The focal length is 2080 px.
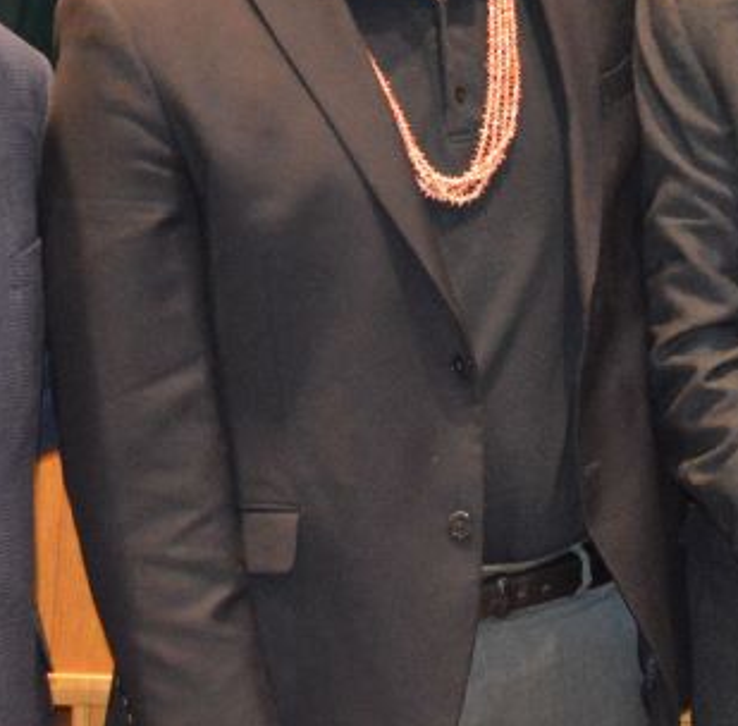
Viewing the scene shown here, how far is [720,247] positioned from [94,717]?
100 cm

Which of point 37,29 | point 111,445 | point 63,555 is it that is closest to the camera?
point 111,445

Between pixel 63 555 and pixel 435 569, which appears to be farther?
pixel 63 555

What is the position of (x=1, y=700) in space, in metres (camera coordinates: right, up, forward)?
(-0.33, -0.31, 1.91)

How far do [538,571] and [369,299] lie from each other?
311mm

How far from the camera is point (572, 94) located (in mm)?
2044

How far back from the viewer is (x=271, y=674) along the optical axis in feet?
6.47

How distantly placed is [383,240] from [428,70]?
0.69ft

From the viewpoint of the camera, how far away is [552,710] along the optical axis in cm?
200

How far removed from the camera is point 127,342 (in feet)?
6.24

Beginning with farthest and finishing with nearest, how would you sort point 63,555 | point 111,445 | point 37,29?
point 37,29 > point 63,555 > point 111,445

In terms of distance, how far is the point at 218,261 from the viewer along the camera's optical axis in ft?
6.41

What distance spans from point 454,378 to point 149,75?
1.33ft

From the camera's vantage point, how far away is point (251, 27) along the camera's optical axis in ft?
6.53

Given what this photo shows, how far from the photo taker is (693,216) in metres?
1.99

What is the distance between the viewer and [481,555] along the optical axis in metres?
1.96

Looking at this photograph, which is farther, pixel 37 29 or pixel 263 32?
pixel 37 29

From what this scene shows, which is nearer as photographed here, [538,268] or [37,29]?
[538,268]

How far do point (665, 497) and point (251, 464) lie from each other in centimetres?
42

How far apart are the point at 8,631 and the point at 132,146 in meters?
0.46

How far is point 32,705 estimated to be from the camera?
1.97 metres

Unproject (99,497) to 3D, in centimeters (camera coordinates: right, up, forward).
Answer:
(-25, -12, 192)

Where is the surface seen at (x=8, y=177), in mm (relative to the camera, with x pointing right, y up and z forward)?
(-344, 177, 1978)
